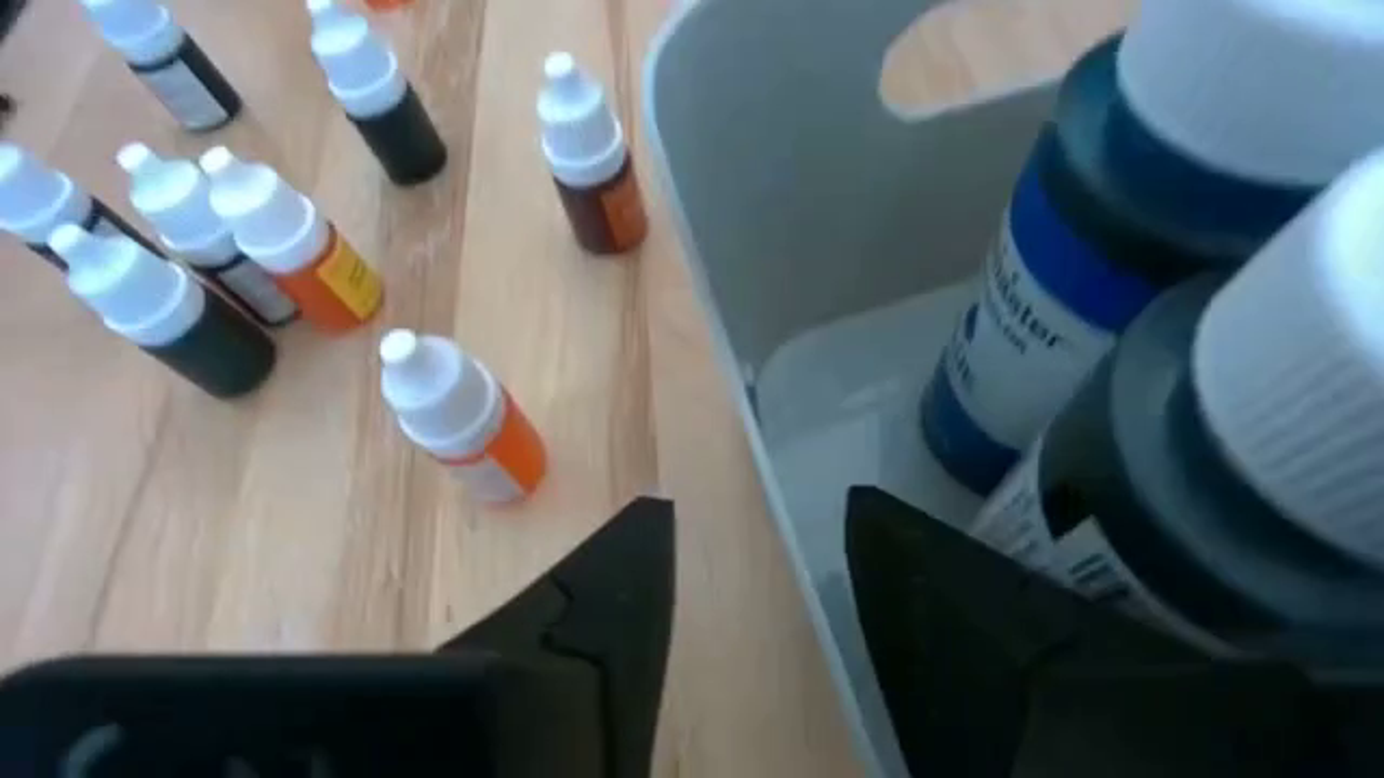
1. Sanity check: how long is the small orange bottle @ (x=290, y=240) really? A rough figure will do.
5 cm or so.
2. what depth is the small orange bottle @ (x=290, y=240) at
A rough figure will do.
About 15 cm.
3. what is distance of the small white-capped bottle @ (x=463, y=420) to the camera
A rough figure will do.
It's roughly 12 cm from the lens.
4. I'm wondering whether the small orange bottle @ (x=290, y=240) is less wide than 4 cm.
yep
